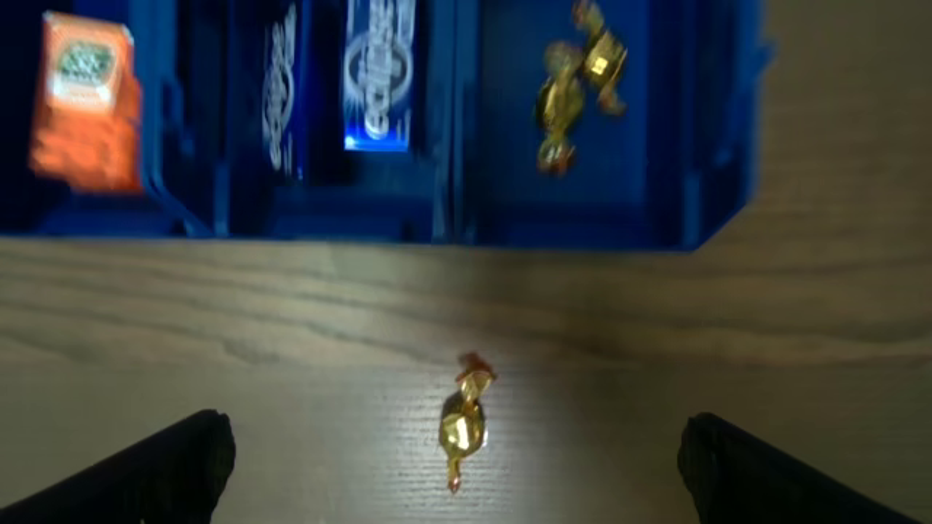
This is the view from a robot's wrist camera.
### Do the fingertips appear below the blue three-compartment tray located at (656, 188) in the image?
Yes.

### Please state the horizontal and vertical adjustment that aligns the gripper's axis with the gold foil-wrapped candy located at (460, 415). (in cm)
Shift 0.3 centimetres left and 9.7 centimetres down.

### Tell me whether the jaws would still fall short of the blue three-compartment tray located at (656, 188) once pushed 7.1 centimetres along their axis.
yes

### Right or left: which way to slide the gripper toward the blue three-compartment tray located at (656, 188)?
The answer is right.

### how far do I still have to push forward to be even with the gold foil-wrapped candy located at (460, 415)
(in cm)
9.4 centimetres forward.

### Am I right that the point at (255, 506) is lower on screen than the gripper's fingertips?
Yes.

